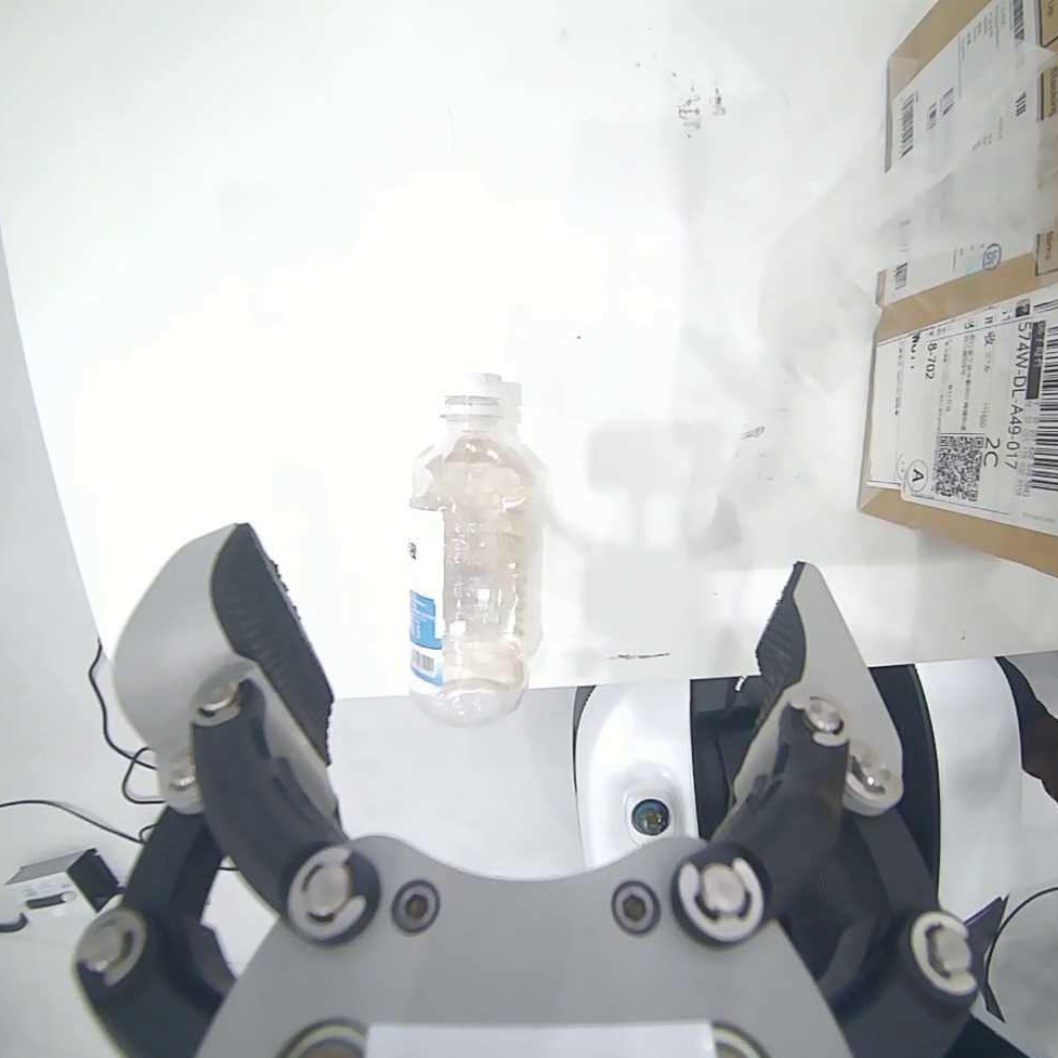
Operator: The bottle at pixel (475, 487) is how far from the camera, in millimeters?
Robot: Its depth is about 274 mm.
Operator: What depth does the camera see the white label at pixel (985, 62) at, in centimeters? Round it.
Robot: Around 16 cm.
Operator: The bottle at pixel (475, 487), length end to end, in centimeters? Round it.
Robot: I'd say 19 cm.
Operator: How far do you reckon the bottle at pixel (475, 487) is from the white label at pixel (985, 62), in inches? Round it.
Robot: About 10 in.
